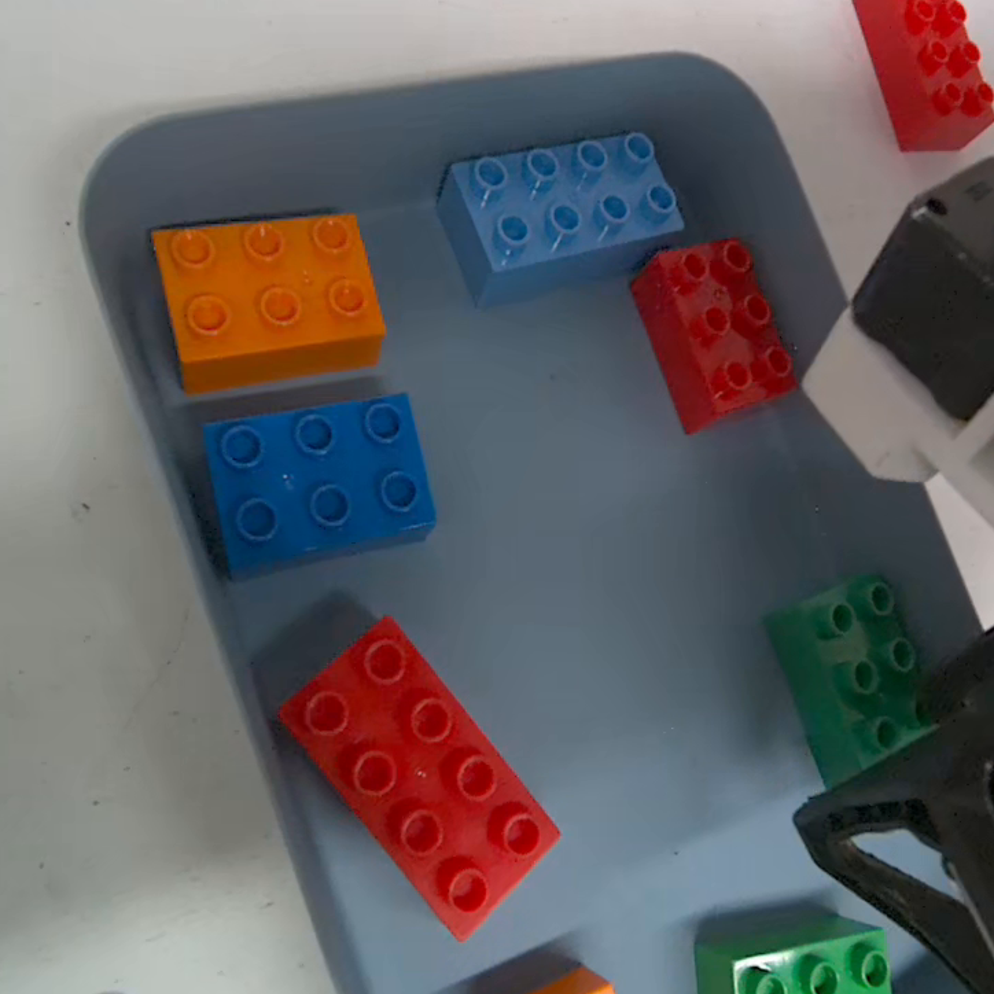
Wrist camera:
As the image shows it, is the light blue brick @ [563, 213] left or right of the dark blue brick @ [316, 477]?
Right.
right or left: where does the light blue brick @ [563, 213] have to go to get to the orange brick @ [271, 289]?
Left.
Is the 0.02 m opening of the gripper too small for the orange brick @ [271, 289]? Return a boolean.
True
Keeping the light blue brick @ [563, 213] where it is, which way must the long green brick @ [792, 986] be moved to reach it, right or left?
Left.
Is the width of the dark blue brick @ [316, 477] larger than 0.02 m? Return a boolean.
True
If the robot picked up the light blue brick @ [563, 213], which way would it have to carry it in the image to reach the dark blue brick @ [316, 477], down or up?
Down.
Answer down or up: on screen, which way is the dark blue brick @ [316, 477] from the orange brick @ [271, 289]?
Down.
